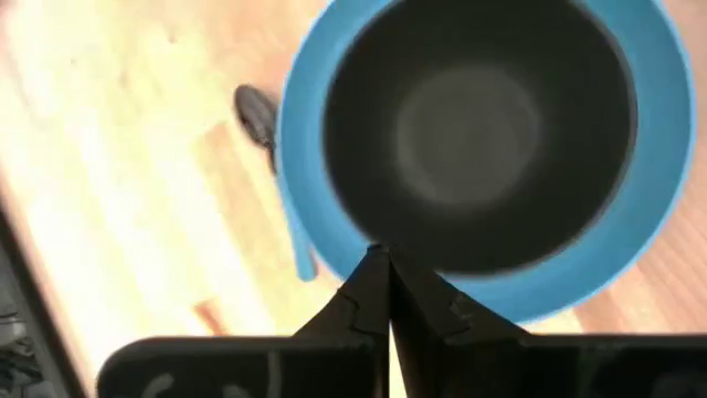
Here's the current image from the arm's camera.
Q: Looking at this photo, what's the depth of the spot at x=343, y=121? [meters] No need to be exact.
A: approx. 0.21 m
Q: Is the spot at x=624, y=253 nearer the camera than the spot at x=200, y=294, or is it the reverse?
A: the spot at x=624, y=253
Q: The spot at x=343, y=121 and the spot at x=489, y=266: distance? [meters] No need to be exact.
A: approx. 0.11 m
